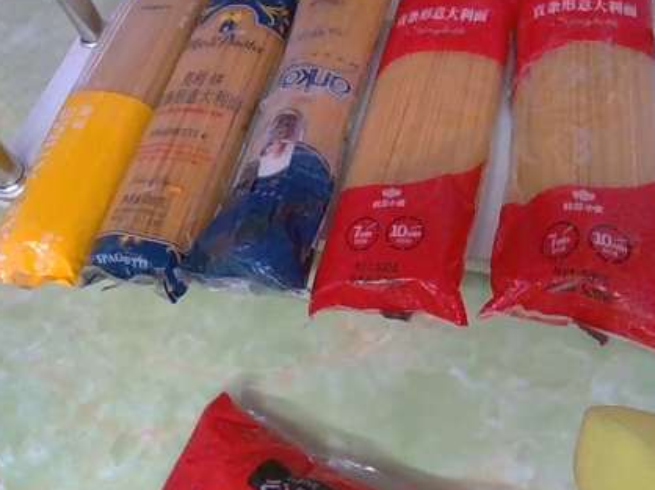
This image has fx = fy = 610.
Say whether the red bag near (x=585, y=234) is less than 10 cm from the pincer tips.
No
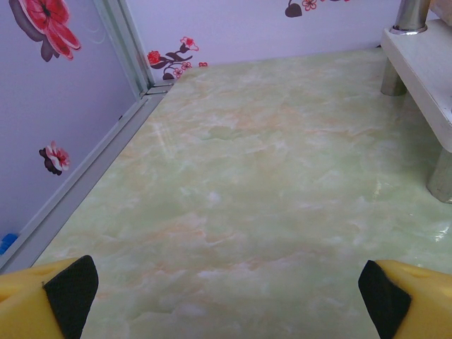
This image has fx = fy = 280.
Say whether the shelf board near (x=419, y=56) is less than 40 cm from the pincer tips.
Yes
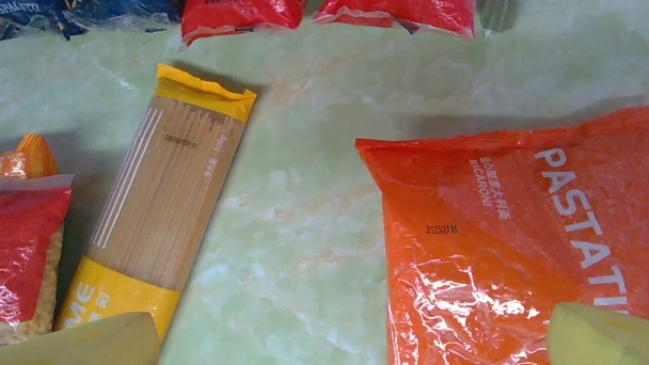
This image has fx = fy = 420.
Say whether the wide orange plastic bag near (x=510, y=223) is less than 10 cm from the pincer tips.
No
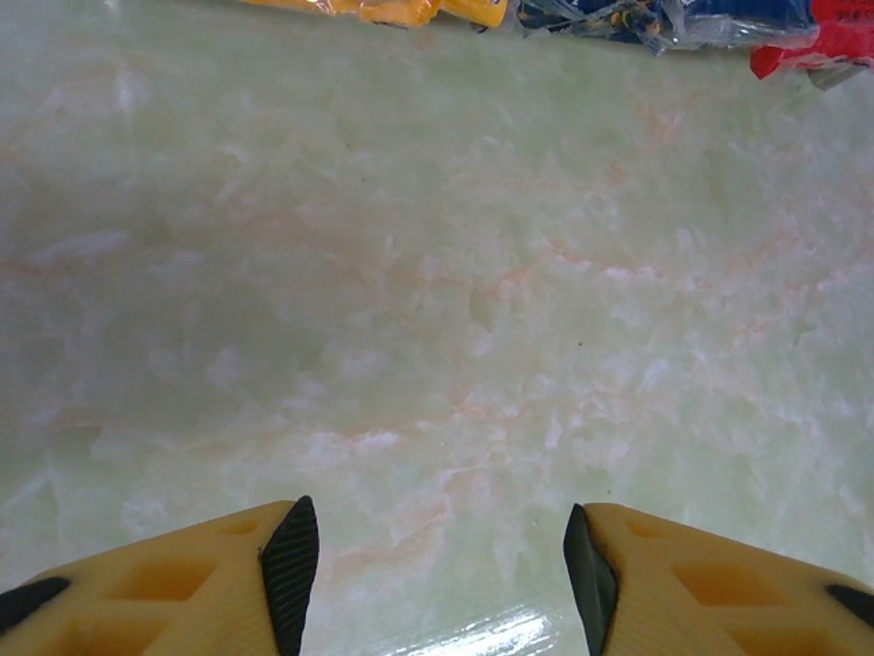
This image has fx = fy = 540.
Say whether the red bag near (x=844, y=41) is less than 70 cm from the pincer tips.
Yes
